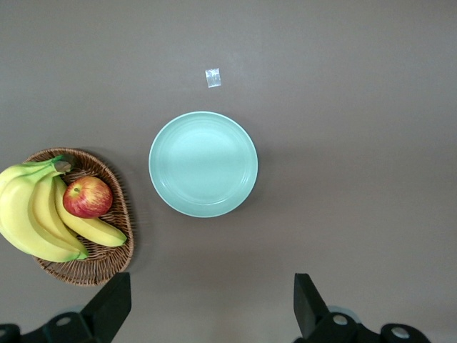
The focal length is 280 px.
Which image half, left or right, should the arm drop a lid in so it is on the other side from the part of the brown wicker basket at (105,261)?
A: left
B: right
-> B
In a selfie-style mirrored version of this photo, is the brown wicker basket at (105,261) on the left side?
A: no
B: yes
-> A
